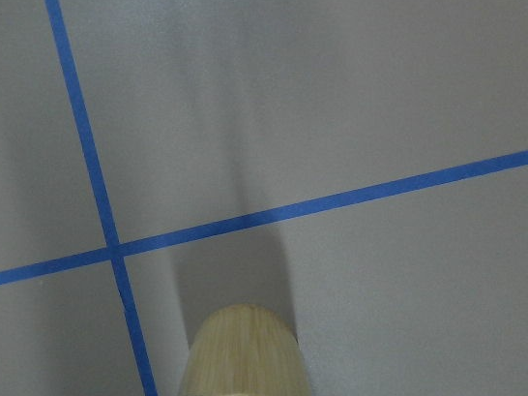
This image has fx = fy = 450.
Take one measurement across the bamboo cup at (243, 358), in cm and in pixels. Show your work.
Actual size ≈ 7.2 cm
Endpoints: (189, 358), (301, 358)
Apparent size = 301 - 189 = 112 px
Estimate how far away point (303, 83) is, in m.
0.321
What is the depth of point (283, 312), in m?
0.336
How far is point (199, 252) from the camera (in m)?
0.336
